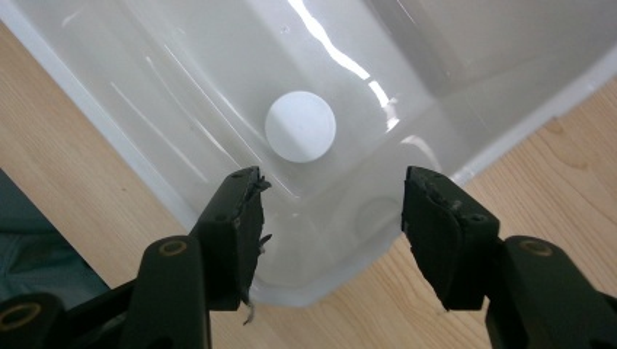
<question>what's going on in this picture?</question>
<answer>a black two-fingered gripper is held over a translucent plastic tub with a round white disc in it, on a light wooden surface.</answer>
<question>Find the difference in distance from the camera, the spot at pixel (240, 92) versus the spot at pixel (284, 284). I need it in centimeters. Roughly is fine. Spell it out.</question>
<answer>Eleven centimetres.</answer>
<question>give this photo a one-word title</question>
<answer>gripper</answer>
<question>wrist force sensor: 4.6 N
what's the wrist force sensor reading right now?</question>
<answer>the wrist force sensor reads 4.6 N.</answer>
